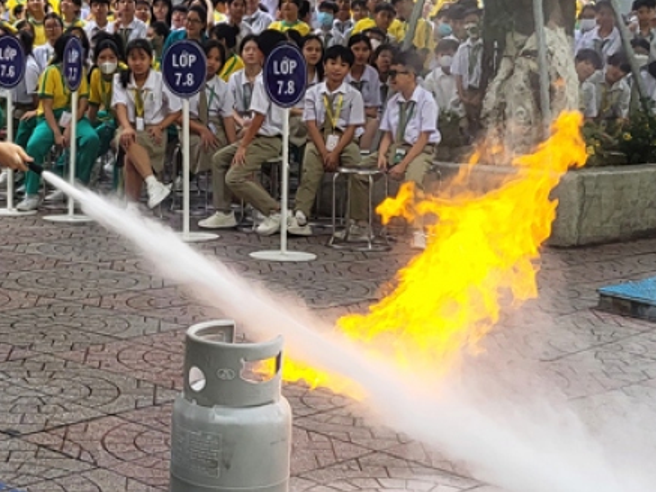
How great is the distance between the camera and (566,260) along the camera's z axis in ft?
37.1

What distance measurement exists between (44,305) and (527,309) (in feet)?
10.4

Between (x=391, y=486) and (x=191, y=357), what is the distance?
4.63 ft

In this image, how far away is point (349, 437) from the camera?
6.24 meters

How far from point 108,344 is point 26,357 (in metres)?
0.55

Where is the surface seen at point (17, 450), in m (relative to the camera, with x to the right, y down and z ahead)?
(-1.30, 0.86, 5.69)

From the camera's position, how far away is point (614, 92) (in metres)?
14.6

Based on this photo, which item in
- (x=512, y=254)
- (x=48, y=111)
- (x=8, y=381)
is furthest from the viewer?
(x=48, y=111)

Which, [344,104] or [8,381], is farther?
[344,104]

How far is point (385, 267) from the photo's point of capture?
10.8 metres

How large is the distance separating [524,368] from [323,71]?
5550mm

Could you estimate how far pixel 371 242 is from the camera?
11814mm

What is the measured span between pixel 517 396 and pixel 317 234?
18.5ft

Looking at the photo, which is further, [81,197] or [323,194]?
[323,194]

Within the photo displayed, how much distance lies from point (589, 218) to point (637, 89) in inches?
94.7

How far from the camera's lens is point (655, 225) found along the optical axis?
42.1 feet

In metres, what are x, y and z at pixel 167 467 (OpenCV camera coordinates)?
(-0.66, 0.91, 5.65)

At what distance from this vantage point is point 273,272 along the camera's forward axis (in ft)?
33.9

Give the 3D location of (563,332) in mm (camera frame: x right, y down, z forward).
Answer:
(1412, 519, 8565)

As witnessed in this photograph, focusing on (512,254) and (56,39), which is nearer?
(512,254)

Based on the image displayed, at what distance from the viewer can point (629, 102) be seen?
14.2m

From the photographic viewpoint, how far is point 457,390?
22.9ft

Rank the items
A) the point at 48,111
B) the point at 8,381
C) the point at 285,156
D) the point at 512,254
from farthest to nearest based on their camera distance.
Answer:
the point at 48,111
the point at 285,156
the point at 512,254
the point at 8,381
